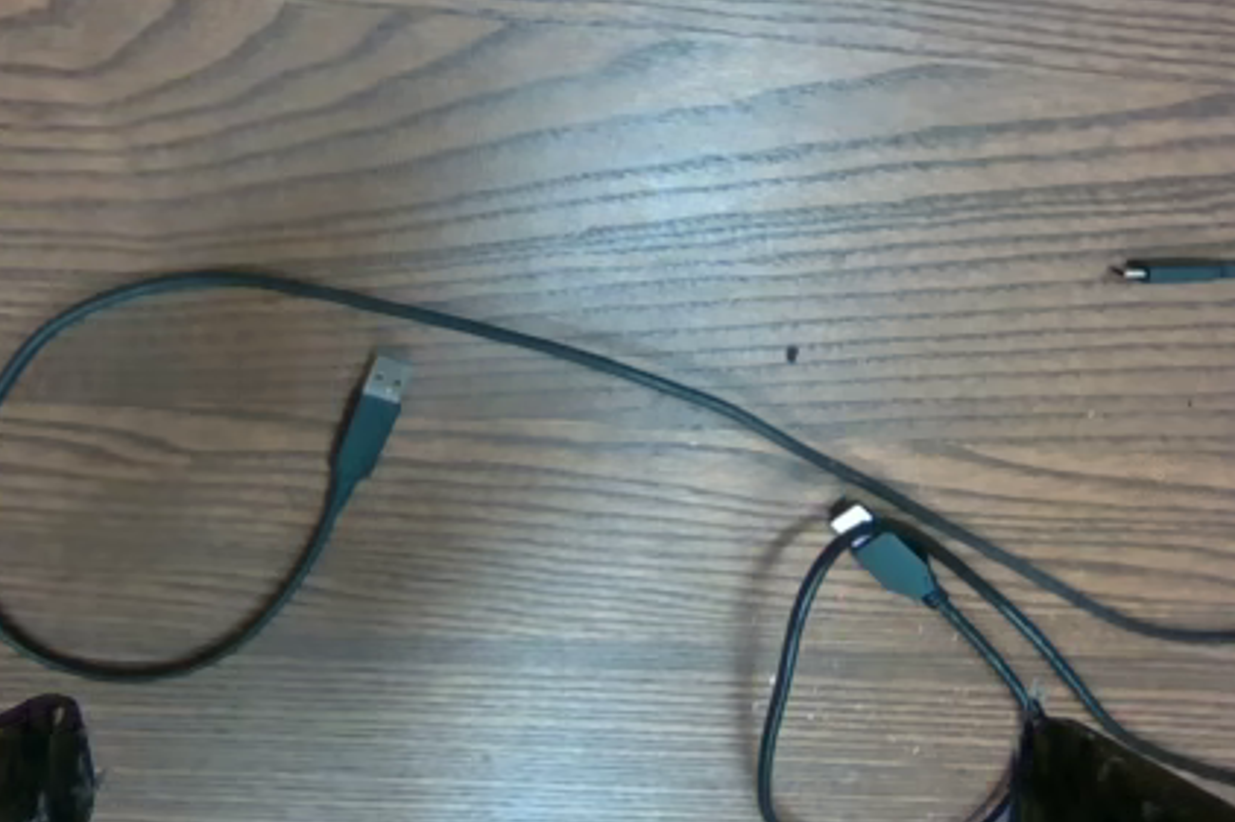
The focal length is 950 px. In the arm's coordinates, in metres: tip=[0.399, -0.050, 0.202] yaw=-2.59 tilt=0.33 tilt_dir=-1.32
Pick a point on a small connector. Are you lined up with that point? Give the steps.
Small connector: at (1160, 270)
Spot straight below the gripper: (498, 432)
Offset right in the picture ≈ 0.218 m
Offset up in the picture ≈ 0.053 m
Picture right, in the arm's axes = (cos(yaw), sin(yaw)) = (cos(-2.59), sin(-2.59)) = (-0.852, -0.524)
Picture up, in the arm's axes = (-sin(yaw), cos(yaw)) = (0.524, -0.852)
Move = offset right * picture right + offset up * picture up = 0.218 * (-0.852, -0.524) + 0.053 * (0.524, -0.852) = (-0.158, -0.159) m
New position = tip + move = (0.399, -0.050) + (-0.158, -0.159) = (0.241, -0.209) m
Length of the move = sqrt((-0.158)^2 + (-0.159)^2) = 0.224 m
Lined up (within 0.02 m)? 0.224 >= 0.02, so no
